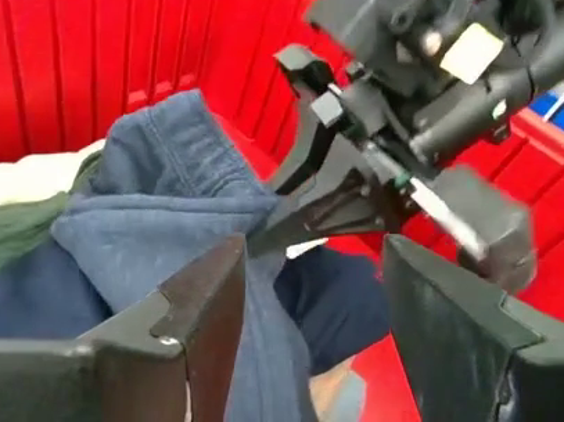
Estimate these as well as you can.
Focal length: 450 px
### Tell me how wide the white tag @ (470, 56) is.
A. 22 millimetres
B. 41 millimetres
A

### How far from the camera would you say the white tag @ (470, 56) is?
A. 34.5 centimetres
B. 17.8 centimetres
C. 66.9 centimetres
B

